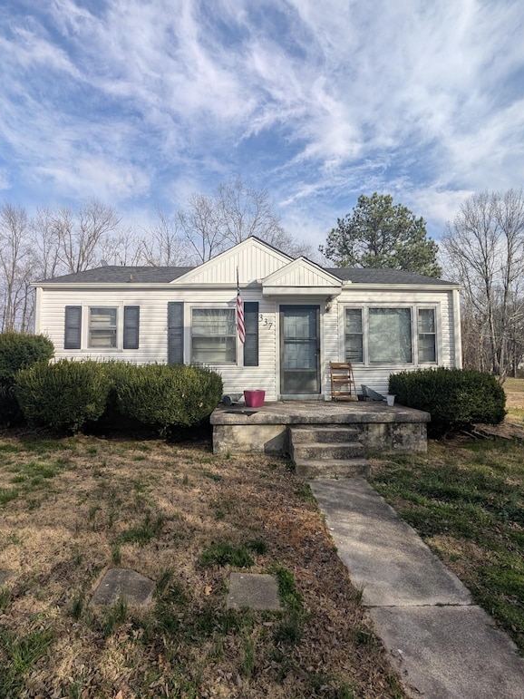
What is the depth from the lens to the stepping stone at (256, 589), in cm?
247.7
